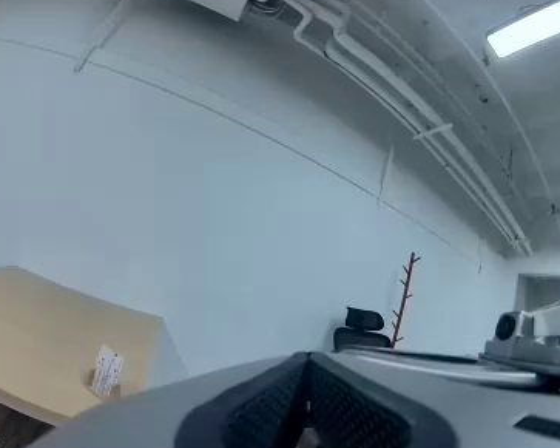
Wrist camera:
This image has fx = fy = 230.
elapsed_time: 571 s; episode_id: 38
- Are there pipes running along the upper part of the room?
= Yes, pipes run along the upper part of the room.
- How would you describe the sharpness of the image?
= The image is somewhat soft, with little fine detail visible.
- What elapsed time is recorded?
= 571 s
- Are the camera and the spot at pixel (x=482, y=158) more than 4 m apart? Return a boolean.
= false
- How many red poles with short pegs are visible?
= One red pole
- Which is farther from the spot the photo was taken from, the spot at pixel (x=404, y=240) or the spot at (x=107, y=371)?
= spot at pixel (x=404, y=240)
